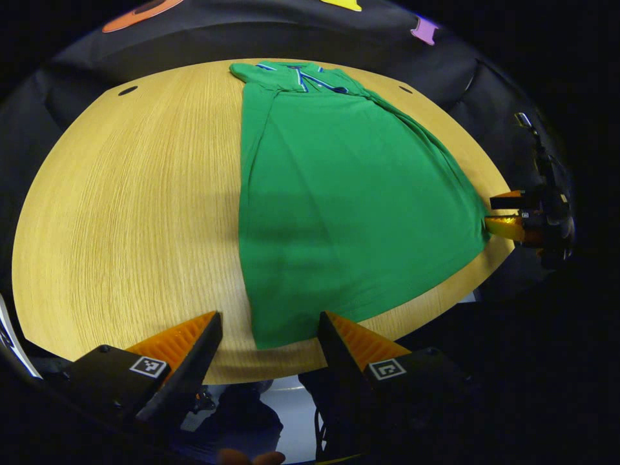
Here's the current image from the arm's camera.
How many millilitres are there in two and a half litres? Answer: There are 2,500 millilitres in two and a half litres.
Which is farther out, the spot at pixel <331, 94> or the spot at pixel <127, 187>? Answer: spot at pixel <331, 94>
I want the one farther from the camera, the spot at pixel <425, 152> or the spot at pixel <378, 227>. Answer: spot at pixel <425, 152>
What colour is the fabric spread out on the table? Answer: The fabric is green.
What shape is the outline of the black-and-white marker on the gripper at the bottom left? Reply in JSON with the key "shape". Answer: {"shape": "square"}
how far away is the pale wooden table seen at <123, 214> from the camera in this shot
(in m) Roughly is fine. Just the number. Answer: 0.12
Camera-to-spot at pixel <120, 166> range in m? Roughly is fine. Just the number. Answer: 0.14
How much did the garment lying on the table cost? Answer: The photo can't show what the garment cost, so I can't tell.
